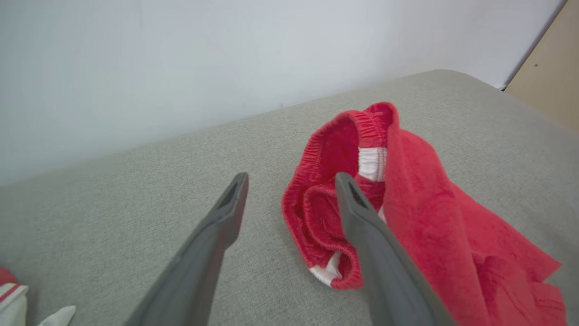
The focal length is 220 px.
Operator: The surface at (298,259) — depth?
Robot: Around 18.8 cm
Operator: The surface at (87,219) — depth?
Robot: Around 21.2 cm
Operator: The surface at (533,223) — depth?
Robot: Around 22.8 cm
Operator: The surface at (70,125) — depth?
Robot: Around 36.4 cm
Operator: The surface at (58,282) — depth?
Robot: Around 17.0 cm
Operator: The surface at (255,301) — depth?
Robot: Around 16.6 cm
